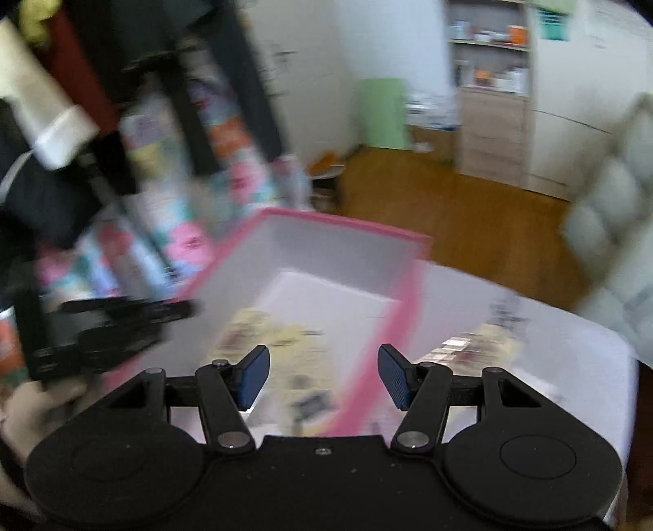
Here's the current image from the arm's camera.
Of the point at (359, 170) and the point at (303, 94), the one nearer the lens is the point at (303, 94).
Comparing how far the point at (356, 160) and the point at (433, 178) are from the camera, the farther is the point at (356, 160).
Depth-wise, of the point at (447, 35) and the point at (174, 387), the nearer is the point at (174, 387).
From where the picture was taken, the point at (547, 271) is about 4ft away.
